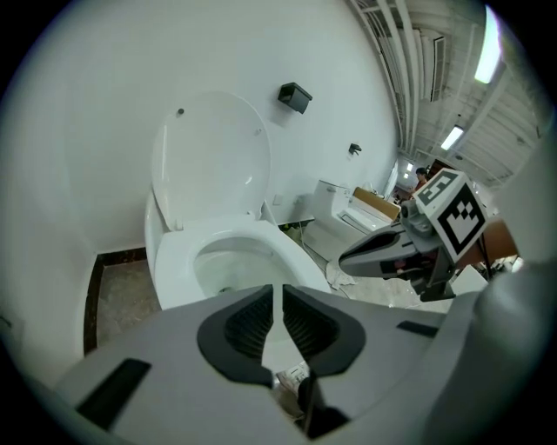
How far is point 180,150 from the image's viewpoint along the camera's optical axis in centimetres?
27.5

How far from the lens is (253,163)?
16.97 inches

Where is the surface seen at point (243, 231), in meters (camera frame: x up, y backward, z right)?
(-0.031, -0.392, -0.103)

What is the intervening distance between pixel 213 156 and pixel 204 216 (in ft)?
0.61

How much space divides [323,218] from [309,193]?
357 millimetres

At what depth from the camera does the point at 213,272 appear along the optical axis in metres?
0.41

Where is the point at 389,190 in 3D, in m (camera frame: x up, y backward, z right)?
(1.392, -4.800, 5.069)

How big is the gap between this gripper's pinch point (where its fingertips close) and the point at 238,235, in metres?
0.30

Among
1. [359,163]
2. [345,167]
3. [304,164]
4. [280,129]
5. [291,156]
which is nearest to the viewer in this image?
[280,129]

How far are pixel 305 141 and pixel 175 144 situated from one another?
0.88 meters

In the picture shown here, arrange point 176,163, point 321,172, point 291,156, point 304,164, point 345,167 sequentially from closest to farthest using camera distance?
point 176,163, point 291,156, point 304,164, point 321,172, point 345,167

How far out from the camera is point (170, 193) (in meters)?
0.29

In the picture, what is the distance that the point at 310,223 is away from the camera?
1228 mm

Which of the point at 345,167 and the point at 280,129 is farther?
the point at 345,167

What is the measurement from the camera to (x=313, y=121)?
0.83 metres

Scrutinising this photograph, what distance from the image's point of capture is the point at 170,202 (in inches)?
11.60

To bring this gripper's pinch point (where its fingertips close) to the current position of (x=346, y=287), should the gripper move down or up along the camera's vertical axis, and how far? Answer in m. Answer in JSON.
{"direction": "down", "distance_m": 0.499}

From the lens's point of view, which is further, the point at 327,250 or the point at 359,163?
the point at 359,163

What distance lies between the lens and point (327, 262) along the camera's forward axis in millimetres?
1145

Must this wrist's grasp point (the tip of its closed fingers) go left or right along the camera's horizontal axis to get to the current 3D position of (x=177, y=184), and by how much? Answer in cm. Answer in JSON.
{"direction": "left", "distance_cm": 27.6}

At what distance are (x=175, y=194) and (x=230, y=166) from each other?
184mm

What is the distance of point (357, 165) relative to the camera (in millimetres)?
1659

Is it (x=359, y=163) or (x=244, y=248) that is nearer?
(x=244, y=248)

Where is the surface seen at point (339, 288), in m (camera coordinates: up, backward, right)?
(-0.549, -0.939, 0.508)

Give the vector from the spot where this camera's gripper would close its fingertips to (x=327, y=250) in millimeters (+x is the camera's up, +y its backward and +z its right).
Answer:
(-210, -1014, 446)

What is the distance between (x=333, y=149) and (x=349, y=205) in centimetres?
74.3

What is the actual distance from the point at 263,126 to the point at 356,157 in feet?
5.50
